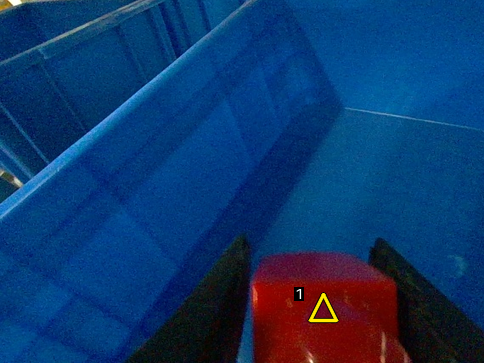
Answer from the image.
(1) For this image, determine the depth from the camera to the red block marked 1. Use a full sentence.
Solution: The camera is separated from the red block marked 1 by 74 millimetres.
